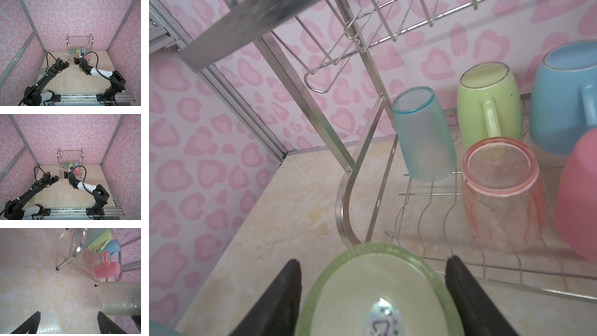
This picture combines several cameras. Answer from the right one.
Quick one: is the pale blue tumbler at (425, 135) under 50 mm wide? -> no
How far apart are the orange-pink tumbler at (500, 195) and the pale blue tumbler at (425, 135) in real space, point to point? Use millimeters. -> 117 mm
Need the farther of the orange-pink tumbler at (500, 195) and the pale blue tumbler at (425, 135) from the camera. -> the pale blue tumbler
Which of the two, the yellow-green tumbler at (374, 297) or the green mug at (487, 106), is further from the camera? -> the green mug
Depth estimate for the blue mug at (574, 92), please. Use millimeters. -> 223 mm
